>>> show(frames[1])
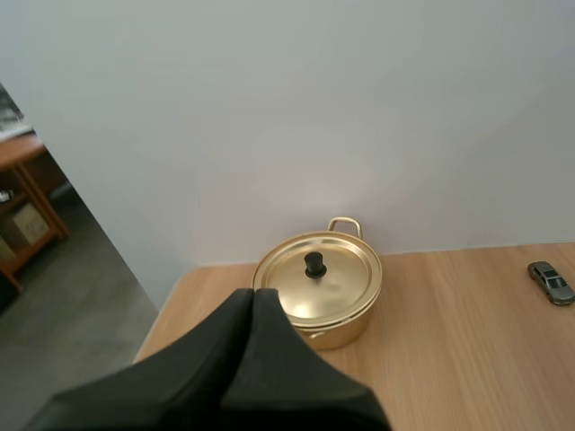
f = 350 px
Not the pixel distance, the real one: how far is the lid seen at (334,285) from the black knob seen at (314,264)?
approx. 1.4 inches
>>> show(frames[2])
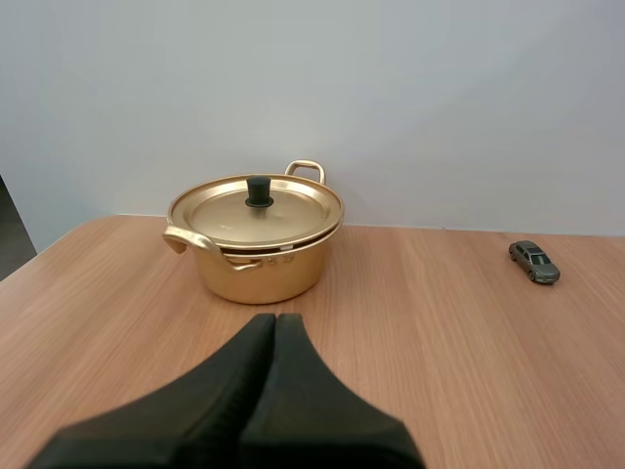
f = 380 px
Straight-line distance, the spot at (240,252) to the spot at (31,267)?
approx. 10.5 inches
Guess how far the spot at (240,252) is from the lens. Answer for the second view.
approx. 12.4 inches
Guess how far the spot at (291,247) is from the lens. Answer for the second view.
approx. 12.6 inches
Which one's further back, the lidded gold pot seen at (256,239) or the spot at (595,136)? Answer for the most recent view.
the spot at (595,136)
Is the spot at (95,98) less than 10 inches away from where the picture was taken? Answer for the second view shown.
no
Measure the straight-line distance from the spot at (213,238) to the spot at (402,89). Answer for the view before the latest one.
approx. 14.7 inches
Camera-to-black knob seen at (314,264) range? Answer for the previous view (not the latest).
approx. 17.3 inches
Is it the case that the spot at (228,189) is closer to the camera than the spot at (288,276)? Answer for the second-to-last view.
no
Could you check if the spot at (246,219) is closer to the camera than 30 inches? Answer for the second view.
yes
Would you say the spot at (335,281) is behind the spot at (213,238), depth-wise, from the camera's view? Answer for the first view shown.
no
